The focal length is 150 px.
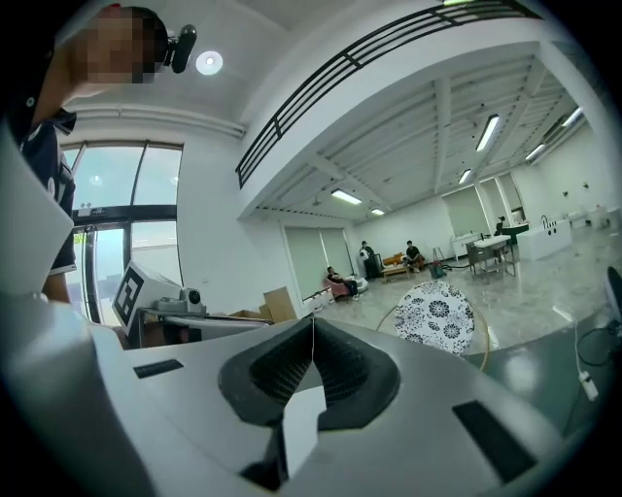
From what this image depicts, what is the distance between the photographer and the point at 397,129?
1668mm

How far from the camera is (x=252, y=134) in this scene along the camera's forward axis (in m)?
2.802

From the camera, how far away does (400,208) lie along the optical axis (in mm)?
5148

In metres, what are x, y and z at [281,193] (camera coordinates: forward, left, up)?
(2.889, 0.645, 1.111)

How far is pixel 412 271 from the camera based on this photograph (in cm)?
437.2

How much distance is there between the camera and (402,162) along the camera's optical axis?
2.583 metres

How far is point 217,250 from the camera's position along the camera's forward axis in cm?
246.7

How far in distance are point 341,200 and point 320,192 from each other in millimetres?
931

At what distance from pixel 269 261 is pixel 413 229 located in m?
5.132

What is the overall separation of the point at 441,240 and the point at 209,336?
246.14 inches

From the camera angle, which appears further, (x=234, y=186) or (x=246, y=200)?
(x=234, y=186)

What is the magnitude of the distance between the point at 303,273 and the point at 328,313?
47.80 inches

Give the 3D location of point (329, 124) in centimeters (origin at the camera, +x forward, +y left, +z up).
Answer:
(127.2, -18.2, 129.2)

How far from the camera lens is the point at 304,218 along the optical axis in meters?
4.339

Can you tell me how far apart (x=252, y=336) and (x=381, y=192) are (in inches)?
182.96

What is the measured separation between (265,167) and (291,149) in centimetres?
62.1

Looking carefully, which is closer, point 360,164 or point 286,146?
point 286,146

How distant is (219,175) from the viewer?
2.761 meters

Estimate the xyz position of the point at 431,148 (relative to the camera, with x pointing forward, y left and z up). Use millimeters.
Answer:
(2090, -2341, 1969)

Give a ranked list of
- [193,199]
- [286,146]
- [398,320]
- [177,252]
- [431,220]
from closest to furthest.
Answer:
[398,320] → [286,146] → [177,252] → [193,199] → [431,220]

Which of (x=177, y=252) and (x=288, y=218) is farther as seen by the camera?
(x=288, y=218)

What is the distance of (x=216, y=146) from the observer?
2792mm

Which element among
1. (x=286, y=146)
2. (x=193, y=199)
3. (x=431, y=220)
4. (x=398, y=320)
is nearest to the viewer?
(x=398, y=320)
